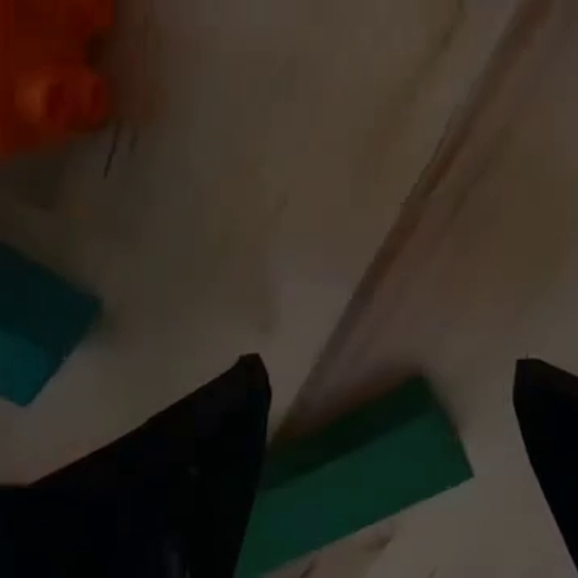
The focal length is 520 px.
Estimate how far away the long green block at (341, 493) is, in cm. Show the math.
Actual span ≈ 2.6 cm
Edge pixels: (314, 435), (358, 528)
Span in the image = √((358 - 314)² + (528 - 435)²) = 103 px
Distance = focal length · actual span / span in the image = 520 · 2.6 / 103 = 13.1 cm
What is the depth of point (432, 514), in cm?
14.9
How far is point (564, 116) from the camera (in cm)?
10.6
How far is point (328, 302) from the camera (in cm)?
12.0
